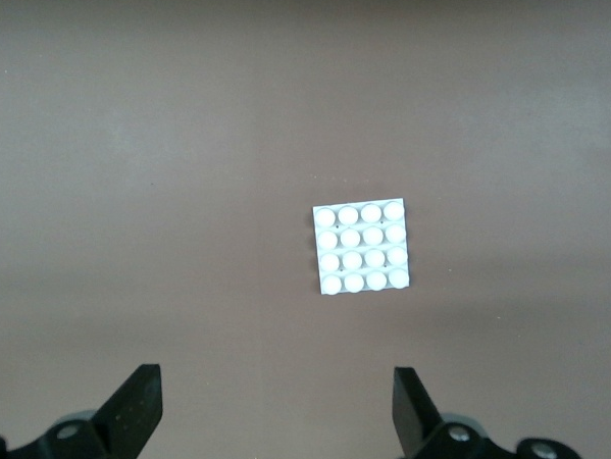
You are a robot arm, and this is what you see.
1. What depth does the camera see pixel (257, 352) at?
Roughly 59.0 centimeters
2. What depth does the camera see pixel (540, 291) at?
Roughly 56.1 centimeters
3. What depth does the camera see pixel (595, 347) at?
Roughly 56.6 centimeters
4. What depth does the camera see pixel (2, 389) at?
Roughly 61.4 centimeters
